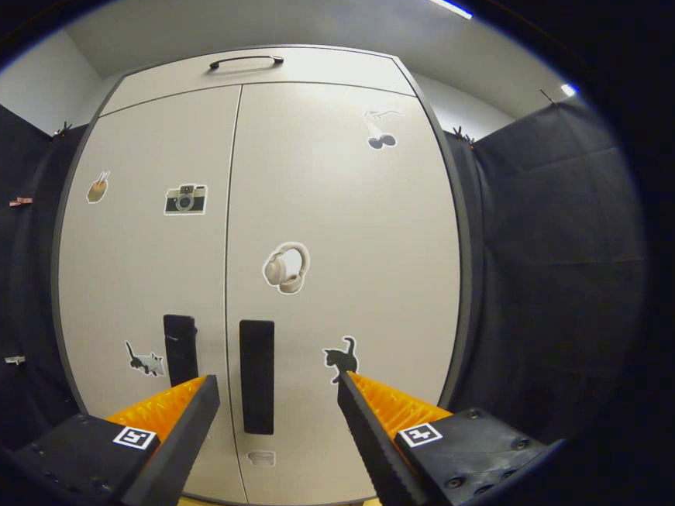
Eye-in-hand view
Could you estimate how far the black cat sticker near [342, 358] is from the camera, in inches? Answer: It's about 9.1 in away.
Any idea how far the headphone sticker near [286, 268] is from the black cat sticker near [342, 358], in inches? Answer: ~4.6 in
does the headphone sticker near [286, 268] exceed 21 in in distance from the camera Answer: no
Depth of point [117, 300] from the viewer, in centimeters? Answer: Roughly 19.0 cm.
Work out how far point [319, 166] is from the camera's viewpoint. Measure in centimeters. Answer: It's roughly 25.3 cm from the lens.
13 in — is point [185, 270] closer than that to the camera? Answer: yes
